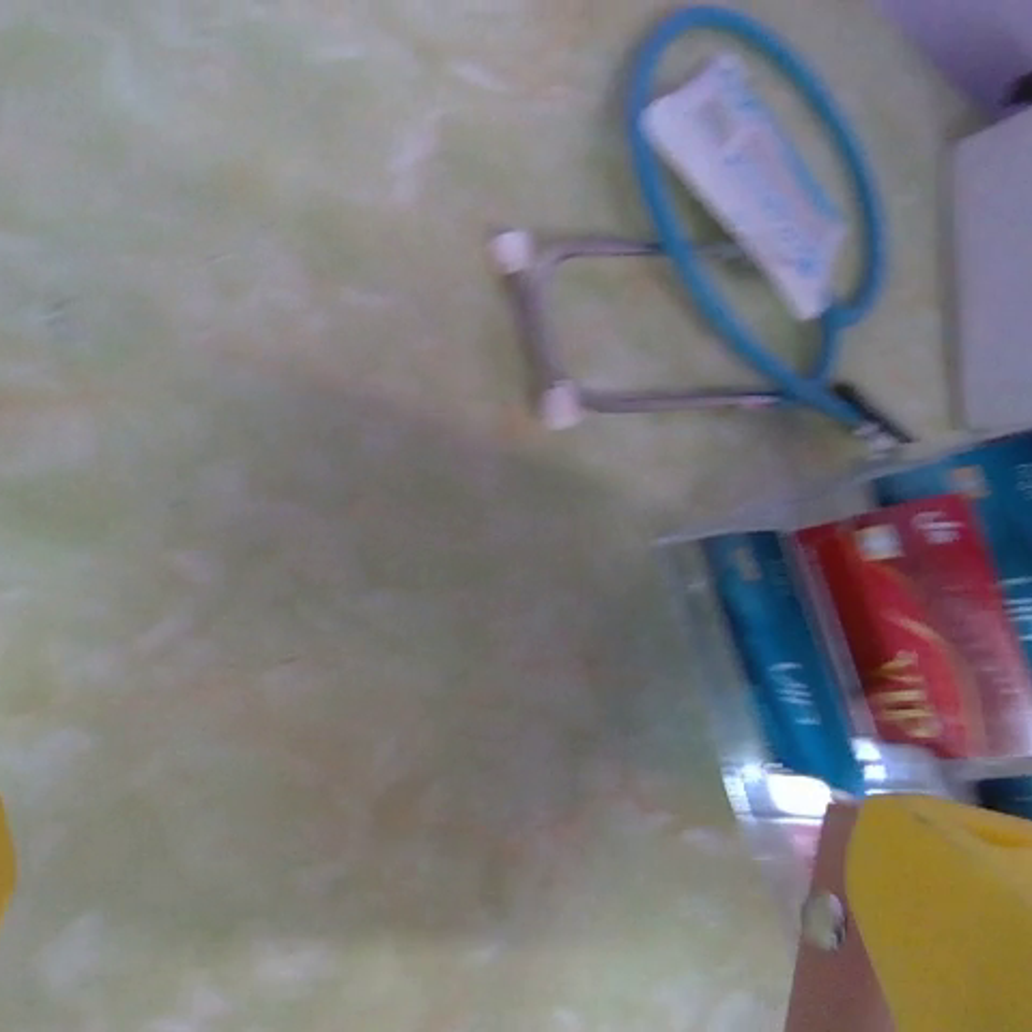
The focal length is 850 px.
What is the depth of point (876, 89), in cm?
45.7
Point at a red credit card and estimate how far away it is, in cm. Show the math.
Pixel: (906, 570)
Edges: (880, 509), (970, 758)
Apparent span = sqrt((970 - 880)^2 + (758 - 509)^2) = 265 px
Physical span ≈ 8.6 cm
Depth = focal length * physical span / apparent span = 850 * 8.6 / 265 = 27.6 cm
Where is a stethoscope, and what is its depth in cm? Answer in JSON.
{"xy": [529, 259], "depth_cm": 28.1}
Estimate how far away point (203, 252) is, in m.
0.22
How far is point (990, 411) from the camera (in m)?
0.42
